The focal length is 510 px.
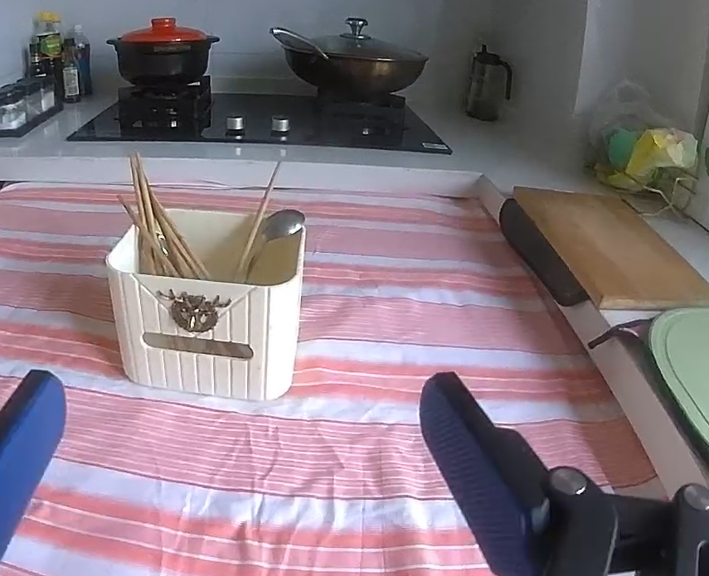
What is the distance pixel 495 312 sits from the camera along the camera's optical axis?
0.604m

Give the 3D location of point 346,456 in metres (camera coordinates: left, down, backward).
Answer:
(0.002, 0.138, -0.405)

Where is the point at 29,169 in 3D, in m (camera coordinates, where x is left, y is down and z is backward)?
(0.574, -0.206, -0.756)

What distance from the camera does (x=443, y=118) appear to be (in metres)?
1.206

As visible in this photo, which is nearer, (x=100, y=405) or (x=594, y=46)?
(x=100, y=405)

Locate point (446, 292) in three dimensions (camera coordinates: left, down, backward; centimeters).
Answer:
(-11.5, 0.8, -62.8)

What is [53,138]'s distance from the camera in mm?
835

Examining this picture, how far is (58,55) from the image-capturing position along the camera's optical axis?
1.027 metres

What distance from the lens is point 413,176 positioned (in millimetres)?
859

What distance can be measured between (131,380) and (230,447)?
0.121 metres

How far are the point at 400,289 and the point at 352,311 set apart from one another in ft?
0.262

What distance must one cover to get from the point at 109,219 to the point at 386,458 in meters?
0.544

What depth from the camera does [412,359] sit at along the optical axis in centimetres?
51.5

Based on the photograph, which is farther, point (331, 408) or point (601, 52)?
point (601, 52)

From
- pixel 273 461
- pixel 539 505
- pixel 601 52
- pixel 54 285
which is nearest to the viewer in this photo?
pixel 539 505

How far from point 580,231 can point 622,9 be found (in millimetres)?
547

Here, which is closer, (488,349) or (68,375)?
(68,375)

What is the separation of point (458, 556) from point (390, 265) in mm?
408

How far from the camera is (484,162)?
3.014ft

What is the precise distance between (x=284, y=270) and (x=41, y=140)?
2.385 ft

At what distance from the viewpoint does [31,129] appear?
878 millimetres

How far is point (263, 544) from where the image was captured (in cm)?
32.4

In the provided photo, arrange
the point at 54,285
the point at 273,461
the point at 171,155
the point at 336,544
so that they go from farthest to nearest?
1. the point at 171,155
2. the point at 54,285
3. the point at 273,461
4. the point at 336,544
